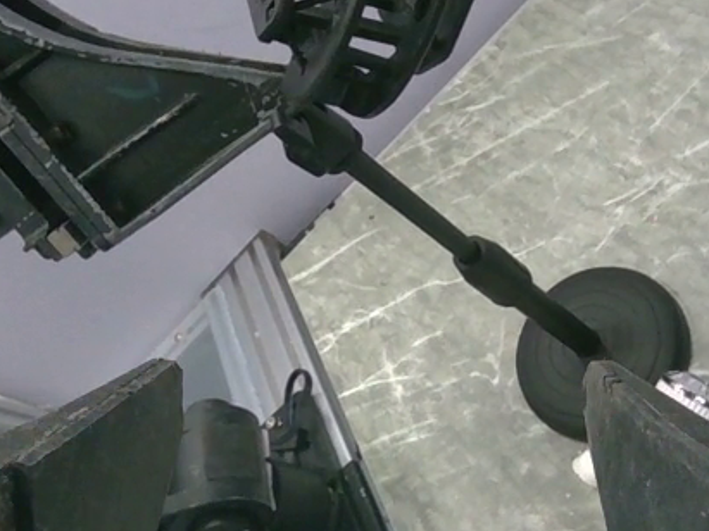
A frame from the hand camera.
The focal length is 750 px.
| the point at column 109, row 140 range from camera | 25.5 centimetres |
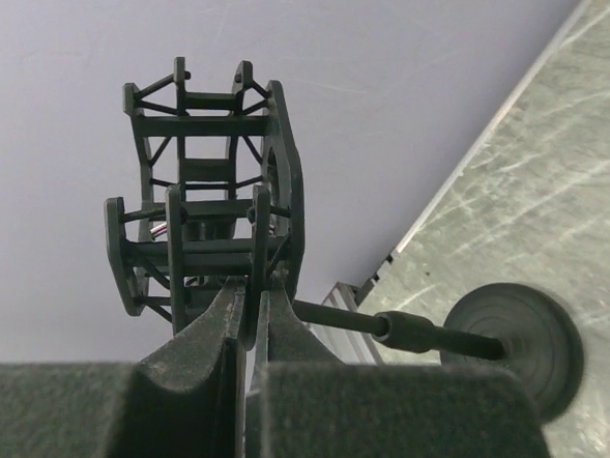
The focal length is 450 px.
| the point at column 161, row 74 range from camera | 38.0 centimetres |
